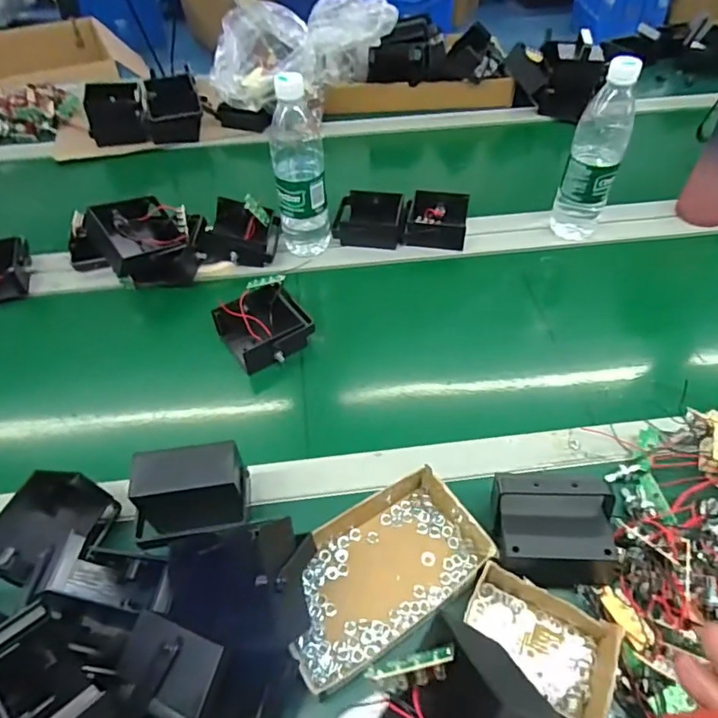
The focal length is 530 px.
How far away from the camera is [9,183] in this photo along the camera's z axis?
1.023 meters

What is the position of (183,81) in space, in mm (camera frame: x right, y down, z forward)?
(-309, -488, 927)

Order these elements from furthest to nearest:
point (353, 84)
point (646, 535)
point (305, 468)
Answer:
1. point (353, 84)
2. point (305, 468)
3. point (646, 535)

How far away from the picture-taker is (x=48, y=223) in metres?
1.114

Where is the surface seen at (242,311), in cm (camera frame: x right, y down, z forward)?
(-14.0, -5.7, 63.0)

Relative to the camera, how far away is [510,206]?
112.0cm

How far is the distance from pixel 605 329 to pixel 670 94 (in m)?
0.522

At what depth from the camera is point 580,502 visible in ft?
1.506

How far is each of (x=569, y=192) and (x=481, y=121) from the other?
16.00 inches

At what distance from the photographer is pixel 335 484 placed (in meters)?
0.508

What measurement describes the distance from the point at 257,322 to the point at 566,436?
0.368 m

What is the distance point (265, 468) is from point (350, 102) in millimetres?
743

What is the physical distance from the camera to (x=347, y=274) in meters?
0.822

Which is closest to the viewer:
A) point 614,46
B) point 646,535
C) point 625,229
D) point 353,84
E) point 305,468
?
point 646,535

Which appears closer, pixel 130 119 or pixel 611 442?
pixel 611 442

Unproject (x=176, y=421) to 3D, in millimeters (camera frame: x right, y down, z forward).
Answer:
(-311, 107, 899)

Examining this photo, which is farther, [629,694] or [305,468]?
[305,468]

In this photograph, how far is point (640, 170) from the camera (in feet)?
4.203

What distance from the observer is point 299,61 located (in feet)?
2.849

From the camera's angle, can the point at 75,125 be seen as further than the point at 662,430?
Yes

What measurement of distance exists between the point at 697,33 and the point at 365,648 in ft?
4.281

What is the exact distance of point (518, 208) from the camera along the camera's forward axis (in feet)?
3.685

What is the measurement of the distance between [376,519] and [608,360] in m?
0.805
